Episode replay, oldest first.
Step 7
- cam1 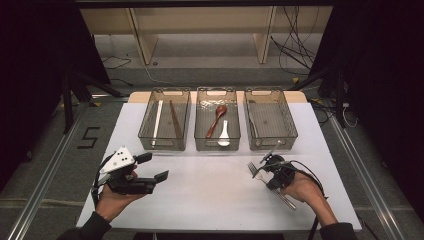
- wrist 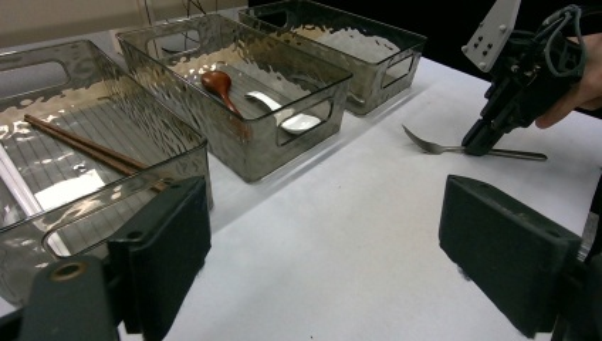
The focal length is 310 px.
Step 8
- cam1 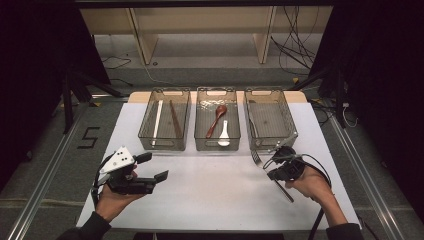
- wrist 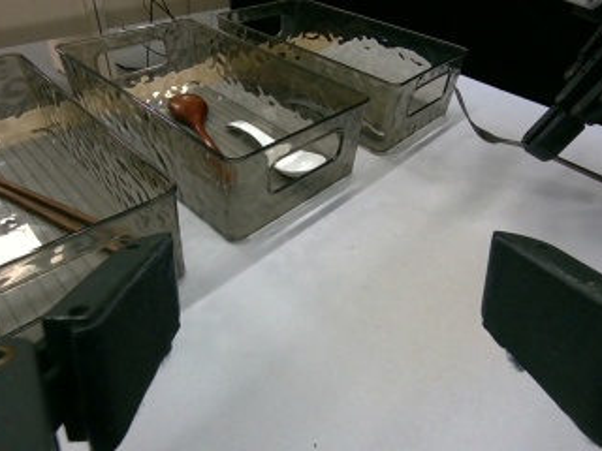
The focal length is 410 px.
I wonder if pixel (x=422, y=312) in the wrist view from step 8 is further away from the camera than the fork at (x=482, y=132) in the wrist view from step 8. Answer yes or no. no
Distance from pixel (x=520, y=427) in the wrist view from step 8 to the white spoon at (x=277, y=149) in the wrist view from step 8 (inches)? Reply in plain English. Approximately 8.8 in.
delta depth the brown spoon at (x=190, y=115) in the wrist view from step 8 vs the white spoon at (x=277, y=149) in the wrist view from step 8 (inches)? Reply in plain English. About 5.5 in further away.
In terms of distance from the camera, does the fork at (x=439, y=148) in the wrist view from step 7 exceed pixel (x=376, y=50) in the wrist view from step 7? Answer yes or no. no
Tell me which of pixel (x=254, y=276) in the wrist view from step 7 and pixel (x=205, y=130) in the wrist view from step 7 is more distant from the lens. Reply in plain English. Pixel (x=205, y=130) in the wrist view from step 7.
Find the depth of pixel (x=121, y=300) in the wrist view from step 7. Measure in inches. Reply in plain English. Its depth is about 2.5 in.
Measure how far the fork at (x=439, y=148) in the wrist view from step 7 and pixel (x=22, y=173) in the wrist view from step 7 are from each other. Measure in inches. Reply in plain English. 17.7 in or so.
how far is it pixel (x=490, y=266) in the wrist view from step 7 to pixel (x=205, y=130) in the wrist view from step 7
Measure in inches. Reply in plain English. About 11.6 in apart.
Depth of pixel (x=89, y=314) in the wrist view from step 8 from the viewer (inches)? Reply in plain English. It's about 2.4 in away.
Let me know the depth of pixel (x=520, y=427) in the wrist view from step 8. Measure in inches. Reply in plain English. I'd say 8.9 in.
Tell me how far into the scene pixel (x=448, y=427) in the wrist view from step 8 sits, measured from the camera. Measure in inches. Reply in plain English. The camera is 8.8 in from pixel (x=448, y=427) in the wrist view from step 8.
